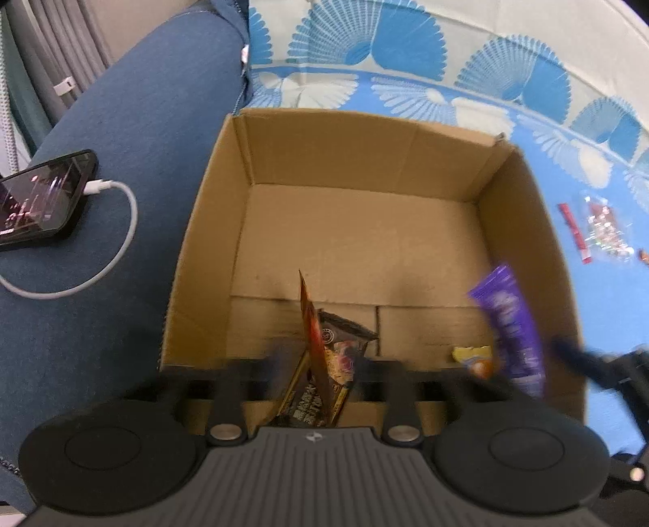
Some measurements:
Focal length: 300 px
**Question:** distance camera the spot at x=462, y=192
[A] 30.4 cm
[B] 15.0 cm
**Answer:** A

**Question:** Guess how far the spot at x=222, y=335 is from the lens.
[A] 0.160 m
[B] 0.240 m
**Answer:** B

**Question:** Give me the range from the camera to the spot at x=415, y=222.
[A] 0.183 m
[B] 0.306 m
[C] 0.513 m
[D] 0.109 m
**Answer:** B

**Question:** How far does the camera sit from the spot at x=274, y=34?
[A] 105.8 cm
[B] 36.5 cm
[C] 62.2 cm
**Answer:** B

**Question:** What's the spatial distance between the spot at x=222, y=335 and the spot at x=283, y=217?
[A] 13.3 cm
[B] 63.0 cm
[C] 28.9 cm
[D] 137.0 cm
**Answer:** A

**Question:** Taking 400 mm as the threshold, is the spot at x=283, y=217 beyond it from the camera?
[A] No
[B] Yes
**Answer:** A

